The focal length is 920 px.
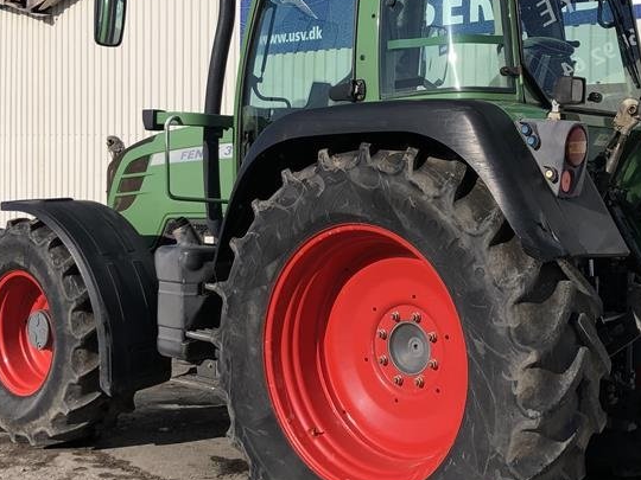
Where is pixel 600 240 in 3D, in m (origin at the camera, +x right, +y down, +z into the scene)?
(0.95, 0.00, 3.12)

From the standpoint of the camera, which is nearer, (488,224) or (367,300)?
(488,224)

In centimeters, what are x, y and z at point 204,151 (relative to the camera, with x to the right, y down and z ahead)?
(-61, -47, 484)

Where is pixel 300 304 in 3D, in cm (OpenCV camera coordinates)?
(-8, 26, 377)

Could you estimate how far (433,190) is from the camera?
3.14m

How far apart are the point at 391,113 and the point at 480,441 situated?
119 cm

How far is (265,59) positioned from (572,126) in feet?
5.83

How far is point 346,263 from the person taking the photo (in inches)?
147

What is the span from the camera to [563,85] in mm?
3450

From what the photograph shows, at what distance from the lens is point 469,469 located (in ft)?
10.1

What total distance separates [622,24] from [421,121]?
1632mm

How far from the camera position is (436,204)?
314cm

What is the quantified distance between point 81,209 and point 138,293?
2.18ft

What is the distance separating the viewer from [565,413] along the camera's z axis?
293 centimetres

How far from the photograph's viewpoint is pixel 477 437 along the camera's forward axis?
10.1 feet

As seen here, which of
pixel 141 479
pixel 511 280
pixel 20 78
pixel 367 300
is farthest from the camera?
pixel 20 78

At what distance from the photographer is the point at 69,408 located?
479 centimetres

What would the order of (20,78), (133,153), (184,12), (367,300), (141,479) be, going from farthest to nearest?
(20,78) > (184,12) > (133,153) > (141,479) > (367,300)

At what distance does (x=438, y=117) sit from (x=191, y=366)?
213 centimetres

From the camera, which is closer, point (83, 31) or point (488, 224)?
point (488, 224)

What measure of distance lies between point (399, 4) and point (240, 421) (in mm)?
1815

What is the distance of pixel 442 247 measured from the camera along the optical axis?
3.12 metres

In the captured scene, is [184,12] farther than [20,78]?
No
